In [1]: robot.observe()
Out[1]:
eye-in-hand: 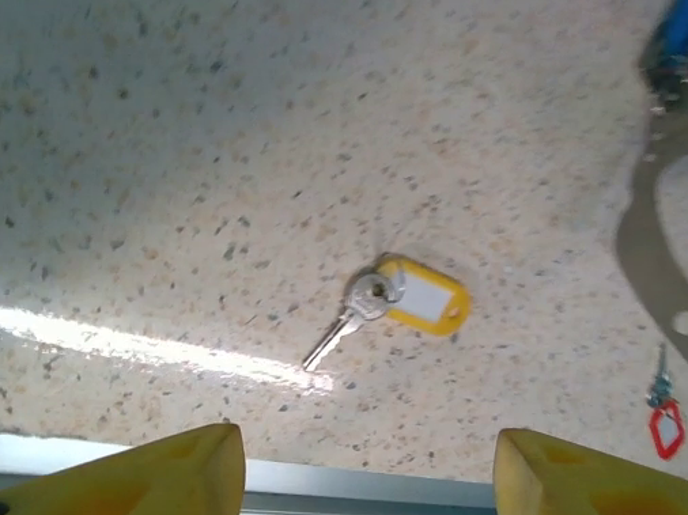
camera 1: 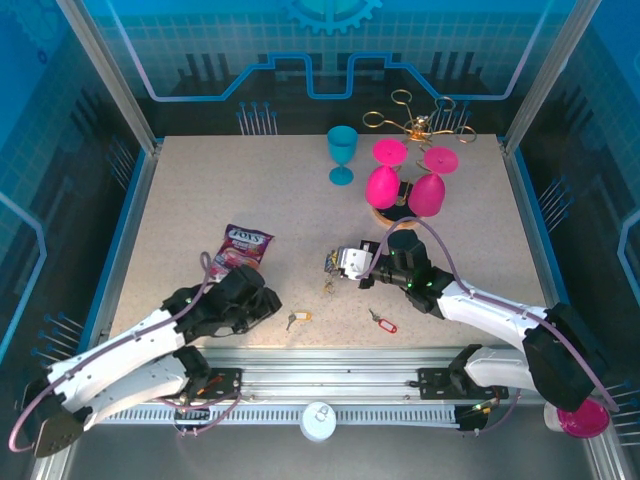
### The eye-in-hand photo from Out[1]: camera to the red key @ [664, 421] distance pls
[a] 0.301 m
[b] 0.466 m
[a] 0.301 m

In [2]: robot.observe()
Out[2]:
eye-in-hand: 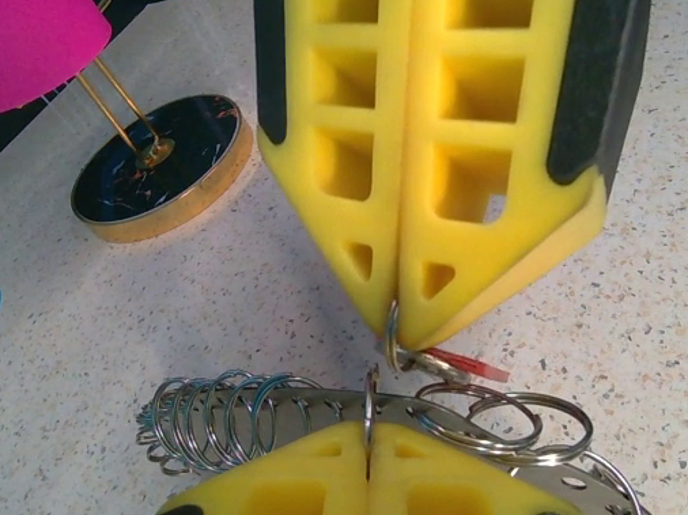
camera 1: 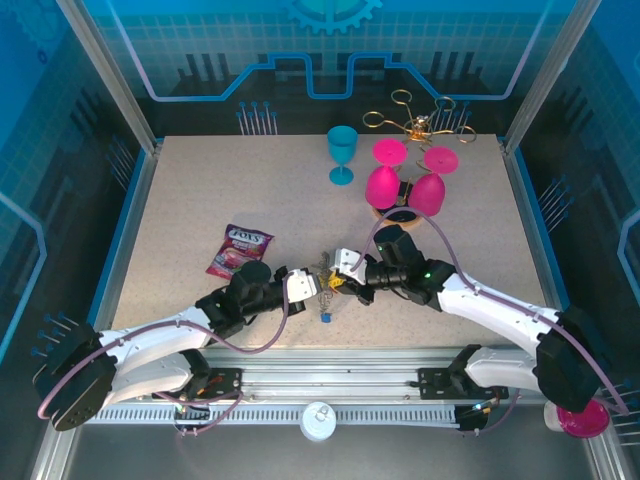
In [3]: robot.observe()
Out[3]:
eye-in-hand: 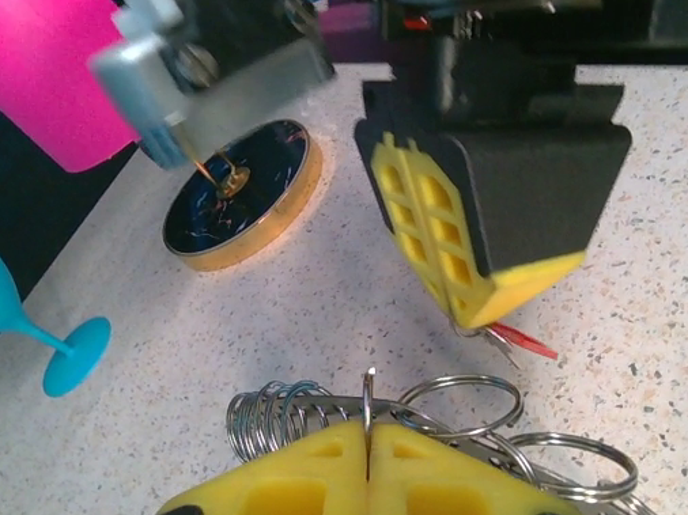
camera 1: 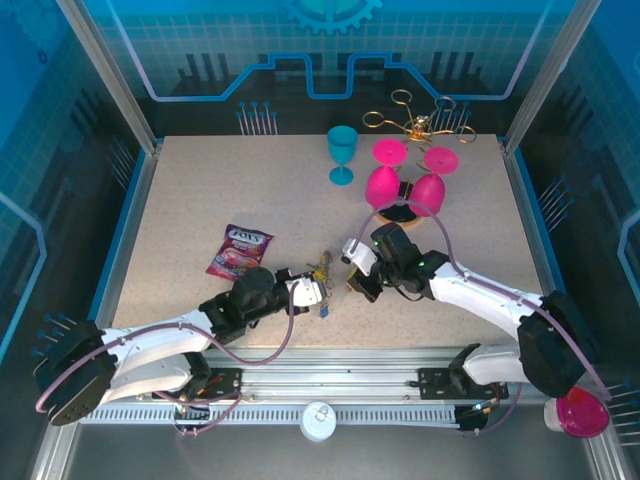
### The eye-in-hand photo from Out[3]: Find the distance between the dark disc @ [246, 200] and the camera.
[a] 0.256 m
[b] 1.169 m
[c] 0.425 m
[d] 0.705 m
[c] 0.425 m

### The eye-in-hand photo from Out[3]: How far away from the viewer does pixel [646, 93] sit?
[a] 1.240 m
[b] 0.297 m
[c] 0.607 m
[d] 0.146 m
[b] 0.297 m

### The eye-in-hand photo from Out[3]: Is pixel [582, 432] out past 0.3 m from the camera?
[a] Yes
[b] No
[b] No

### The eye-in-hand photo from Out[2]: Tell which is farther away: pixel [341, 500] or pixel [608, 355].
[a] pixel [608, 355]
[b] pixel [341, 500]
[a] pixel [608, 355]

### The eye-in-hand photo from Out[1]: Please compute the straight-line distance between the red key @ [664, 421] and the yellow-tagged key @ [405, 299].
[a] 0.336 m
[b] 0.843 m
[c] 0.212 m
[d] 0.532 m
[c] 0.212 m

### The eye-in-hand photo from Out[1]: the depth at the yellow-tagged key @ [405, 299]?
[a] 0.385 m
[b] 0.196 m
[b] 0.196 m

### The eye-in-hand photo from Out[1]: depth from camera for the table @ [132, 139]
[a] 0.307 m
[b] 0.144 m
[b] 0.144 m

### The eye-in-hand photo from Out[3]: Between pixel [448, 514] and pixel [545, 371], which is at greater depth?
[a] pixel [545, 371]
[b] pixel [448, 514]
[a] pixel [545, 371]

